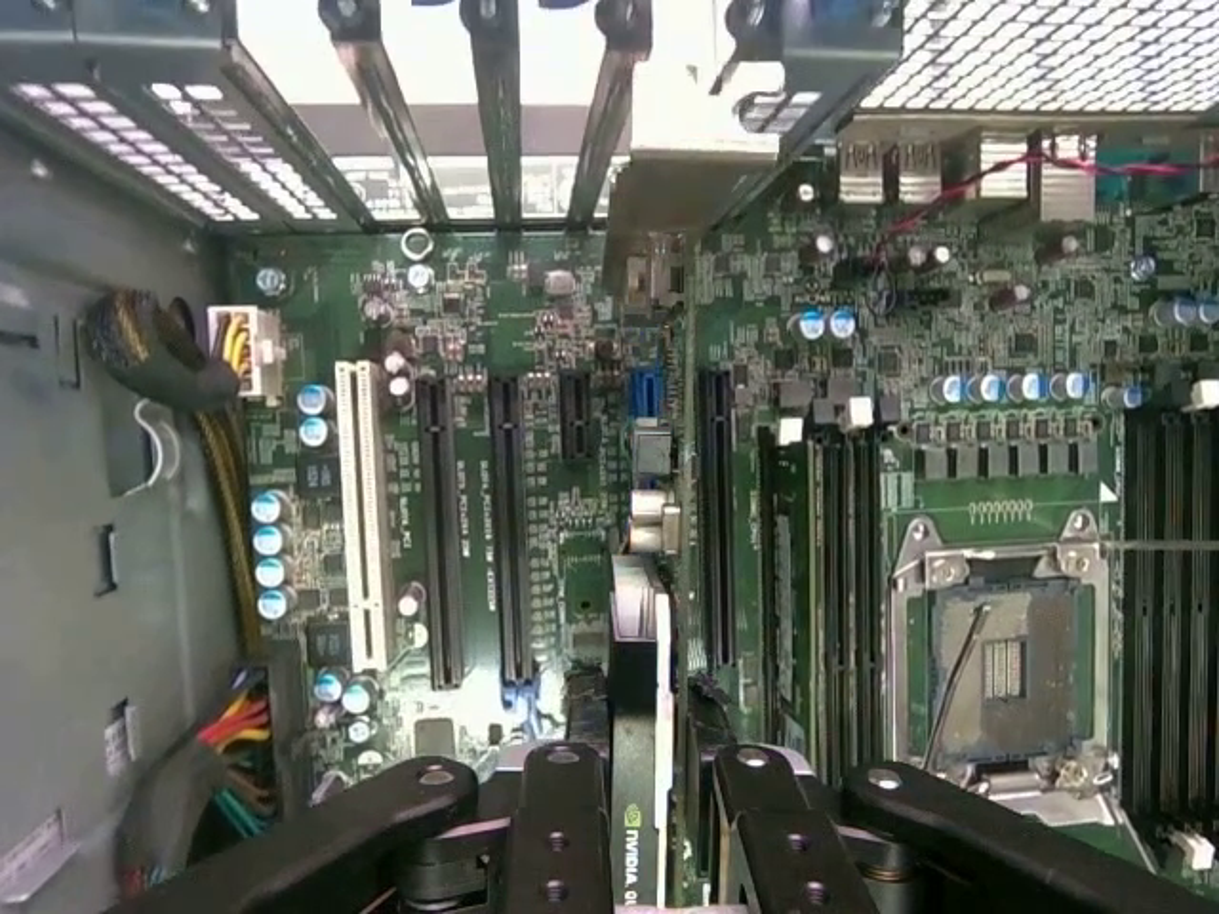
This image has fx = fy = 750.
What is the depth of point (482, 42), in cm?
11.4
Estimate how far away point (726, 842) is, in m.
0.092
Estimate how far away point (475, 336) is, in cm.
22.0
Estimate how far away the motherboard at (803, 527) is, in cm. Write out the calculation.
True size ≈ 29.3 cm
Opposite edges: (251, 505), (1186, 543)
Size in pixels = √((1186 - 251)² + (543 - 505)²) = 936 px
Distance = focal length × true size / size in pixels = 750 × 29.3 / 936 = 23.5 cm
